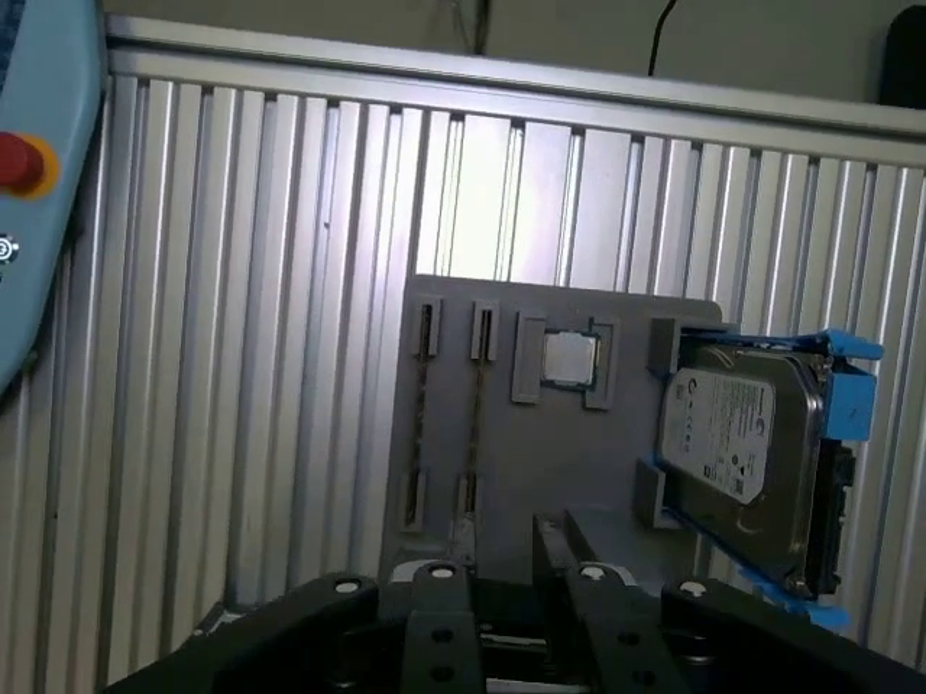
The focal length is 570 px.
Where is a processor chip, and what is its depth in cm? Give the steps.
Location: (565, 360)
Endpoints: (567, 387), (572, 332)
Size in pixels = sqrt((572 - 567)**2 + (387 - 332)**2) = 55 px
Real size ~ 3.5 cm
Depth = focal length * real size / size in pixels = 570 * 3.5 / 55 = 36.3 cm
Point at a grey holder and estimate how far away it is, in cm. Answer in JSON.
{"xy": [579, 463], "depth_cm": 37.0}
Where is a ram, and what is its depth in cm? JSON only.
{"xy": [476, 420], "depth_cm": 36.3}
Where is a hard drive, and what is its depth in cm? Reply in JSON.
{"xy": [738, 450], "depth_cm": 27.4}
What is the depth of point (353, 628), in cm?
10.2
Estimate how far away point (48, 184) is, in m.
0.33
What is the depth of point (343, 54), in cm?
35.4
